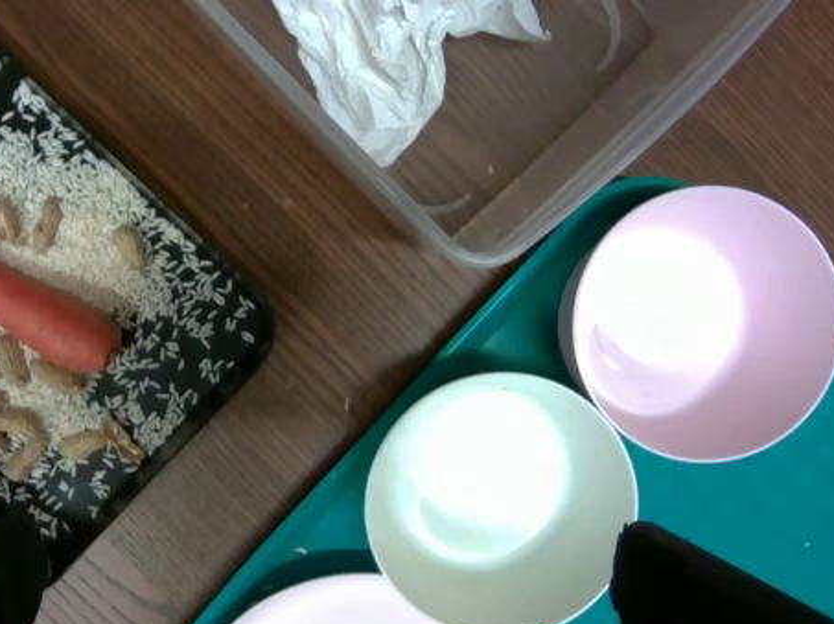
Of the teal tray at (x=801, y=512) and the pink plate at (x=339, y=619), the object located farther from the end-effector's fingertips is the teal tray.
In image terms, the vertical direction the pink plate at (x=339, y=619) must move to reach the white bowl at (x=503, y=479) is up.
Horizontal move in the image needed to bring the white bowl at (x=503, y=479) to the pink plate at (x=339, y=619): left.
